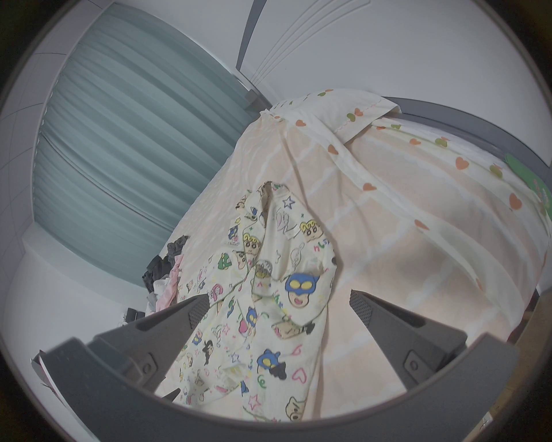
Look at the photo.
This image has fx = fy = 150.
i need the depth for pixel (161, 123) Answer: Pixel (161, 123) sits about 99.7 cm away.
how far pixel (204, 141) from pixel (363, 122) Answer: They're about 143.4 cm apart.
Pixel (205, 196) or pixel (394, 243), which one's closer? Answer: Should be pixel (394, 243).
